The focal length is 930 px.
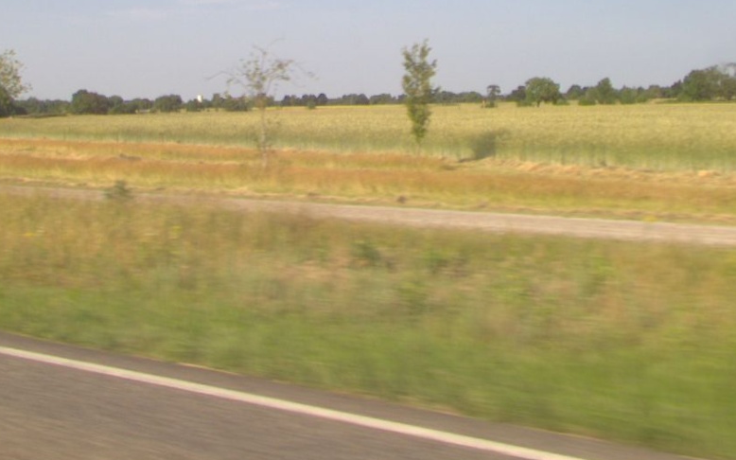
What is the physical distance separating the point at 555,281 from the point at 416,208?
378 inches

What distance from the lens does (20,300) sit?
7.77m

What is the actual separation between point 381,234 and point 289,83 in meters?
14.1

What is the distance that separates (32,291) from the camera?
30.3ft

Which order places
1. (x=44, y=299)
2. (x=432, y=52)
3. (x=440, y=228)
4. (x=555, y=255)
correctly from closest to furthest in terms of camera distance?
(x=44, y=299)
(x=555, y=255)
(x=440, y=228)
(x=432, y=52)

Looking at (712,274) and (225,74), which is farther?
(225,74)

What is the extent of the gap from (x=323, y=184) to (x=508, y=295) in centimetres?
1690

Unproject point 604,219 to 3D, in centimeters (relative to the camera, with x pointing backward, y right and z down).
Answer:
(-1776, 433, -23)

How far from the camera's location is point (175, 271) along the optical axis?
971 centimetres

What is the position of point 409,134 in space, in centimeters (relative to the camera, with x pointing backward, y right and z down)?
(-4528, 195, -445)

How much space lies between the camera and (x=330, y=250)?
12.5 meters

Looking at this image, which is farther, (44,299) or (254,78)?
(254,78)

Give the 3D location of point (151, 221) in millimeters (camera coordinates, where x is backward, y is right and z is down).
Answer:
(-13334, -3156, -99)

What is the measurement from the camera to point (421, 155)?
43.0 metres

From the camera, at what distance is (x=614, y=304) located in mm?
8659

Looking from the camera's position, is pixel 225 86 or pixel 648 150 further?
pixel 648 150

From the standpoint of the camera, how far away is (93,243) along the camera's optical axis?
12.1 meters

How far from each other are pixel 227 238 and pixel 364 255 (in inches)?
87.5

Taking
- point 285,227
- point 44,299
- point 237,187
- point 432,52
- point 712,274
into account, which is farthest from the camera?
point 432,52

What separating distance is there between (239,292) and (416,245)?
4.06 metres

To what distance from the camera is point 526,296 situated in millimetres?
8705

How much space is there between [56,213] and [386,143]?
105 feet

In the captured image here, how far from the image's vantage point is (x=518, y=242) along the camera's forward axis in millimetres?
13224
